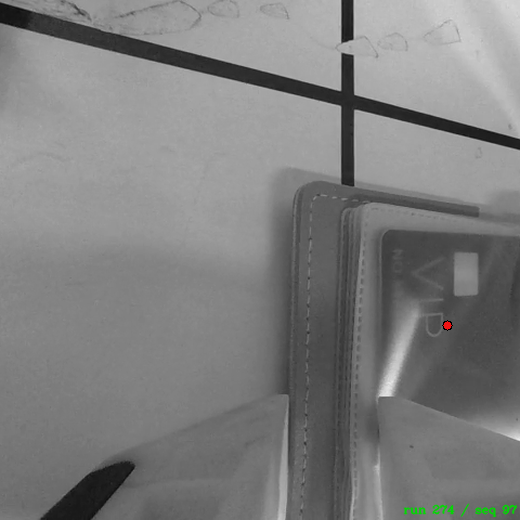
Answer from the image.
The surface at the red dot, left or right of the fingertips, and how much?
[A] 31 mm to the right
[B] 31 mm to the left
A
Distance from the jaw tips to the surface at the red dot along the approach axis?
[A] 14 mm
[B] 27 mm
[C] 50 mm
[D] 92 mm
B
